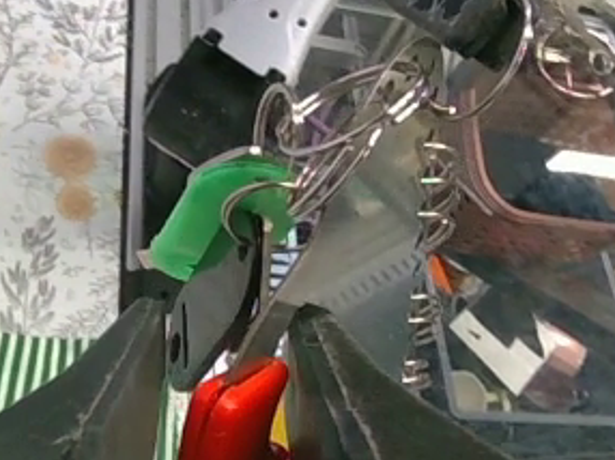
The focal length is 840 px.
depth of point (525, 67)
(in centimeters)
85.5cm.

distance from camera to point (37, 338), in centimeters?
52.9cm.

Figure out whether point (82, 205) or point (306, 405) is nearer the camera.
Point (306, 405).

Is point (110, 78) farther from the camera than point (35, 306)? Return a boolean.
True

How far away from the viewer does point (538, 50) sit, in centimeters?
86.0cm.

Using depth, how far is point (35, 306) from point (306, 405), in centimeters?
47.3cm.

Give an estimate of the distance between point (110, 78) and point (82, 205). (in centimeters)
12.5cm.

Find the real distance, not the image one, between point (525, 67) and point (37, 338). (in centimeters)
56.1cm.

